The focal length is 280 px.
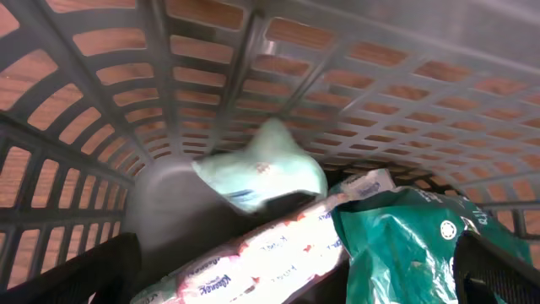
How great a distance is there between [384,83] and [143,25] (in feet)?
0.365

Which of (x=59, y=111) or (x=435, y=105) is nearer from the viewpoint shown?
(x=59, y=111)

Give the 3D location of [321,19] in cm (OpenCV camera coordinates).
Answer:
(1.8, -4.8, 9.9)

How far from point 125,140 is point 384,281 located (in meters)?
0.202

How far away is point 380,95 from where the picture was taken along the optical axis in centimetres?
14.9

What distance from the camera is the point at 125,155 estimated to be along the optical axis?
0.632 feet

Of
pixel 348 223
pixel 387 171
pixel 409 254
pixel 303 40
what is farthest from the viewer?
pixel 387 171

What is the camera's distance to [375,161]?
0.262 metres

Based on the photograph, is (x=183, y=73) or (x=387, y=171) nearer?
(x=183, y=73)

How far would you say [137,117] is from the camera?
0.160m

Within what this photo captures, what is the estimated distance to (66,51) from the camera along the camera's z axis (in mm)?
99

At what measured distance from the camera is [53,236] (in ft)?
0.458

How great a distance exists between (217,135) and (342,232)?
5.07 inches

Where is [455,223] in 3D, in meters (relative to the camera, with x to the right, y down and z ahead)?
(0.128, 0.050, 0.190)

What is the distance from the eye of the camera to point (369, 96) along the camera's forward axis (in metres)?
0.151

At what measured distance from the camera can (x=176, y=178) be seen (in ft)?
0.836

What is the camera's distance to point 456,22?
0.098 meters

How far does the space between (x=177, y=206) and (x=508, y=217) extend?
0.313 meters

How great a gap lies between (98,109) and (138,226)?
0.448 ft

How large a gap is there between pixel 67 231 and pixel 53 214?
0.020m

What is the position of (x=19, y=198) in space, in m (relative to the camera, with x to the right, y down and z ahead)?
(-0.105, 0.019, 0.113)

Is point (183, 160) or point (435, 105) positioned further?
point (183, 160)

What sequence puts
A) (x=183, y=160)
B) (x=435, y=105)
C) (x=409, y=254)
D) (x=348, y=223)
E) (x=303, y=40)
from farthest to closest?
(x=183, y=160) → (x=348, y=223) → (x=409, y=254) → (x=435, y=105) → (x=303, y=40)
